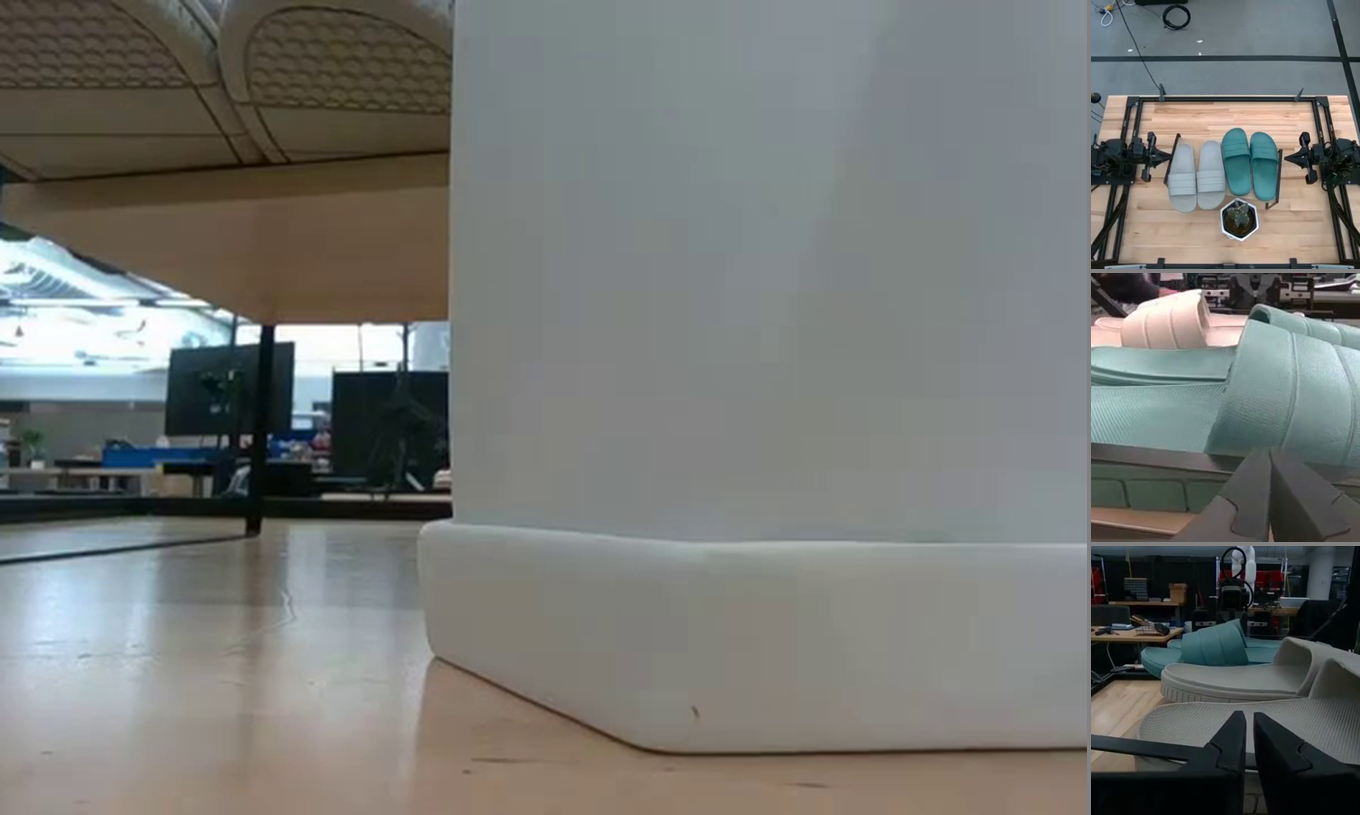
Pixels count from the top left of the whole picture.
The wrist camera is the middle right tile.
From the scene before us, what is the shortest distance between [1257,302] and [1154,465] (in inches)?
16.60

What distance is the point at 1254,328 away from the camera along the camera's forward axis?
0.17 m

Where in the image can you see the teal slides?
(1217, 416)

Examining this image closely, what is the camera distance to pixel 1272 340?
0.540 feet

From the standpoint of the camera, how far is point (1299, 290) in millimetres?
560

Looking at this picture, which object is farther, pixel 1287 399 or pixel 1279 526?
pixel 1287 399

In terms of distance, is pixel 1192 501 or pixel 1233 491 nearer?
pixel 1233 491

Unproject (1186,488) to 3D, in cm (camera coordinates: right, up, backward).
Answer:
(-1.5, -3.1, -14.1)

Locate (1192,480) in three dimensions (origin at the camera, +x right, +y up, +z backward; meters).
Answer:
(-0.012, -0.027, -0.139)

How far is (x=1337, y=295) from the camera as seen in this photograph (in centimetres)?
99.5

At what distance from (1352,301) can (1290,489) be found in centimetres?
101.9

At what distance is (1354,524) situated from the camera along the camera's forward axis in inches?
2.43

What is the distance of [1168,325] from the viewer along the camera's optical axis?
0.32 metres

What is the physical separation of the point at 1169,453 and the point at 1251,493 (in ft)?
0.22

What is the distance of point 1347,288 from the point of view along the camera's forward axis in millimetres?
1105

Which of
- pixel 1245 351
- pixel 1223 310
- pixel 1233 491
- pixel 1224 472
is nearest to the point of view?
pixel 1233 491

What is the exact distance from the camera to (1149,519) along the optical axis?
0.485ft

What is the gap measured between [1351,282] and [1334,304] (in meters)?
0.16
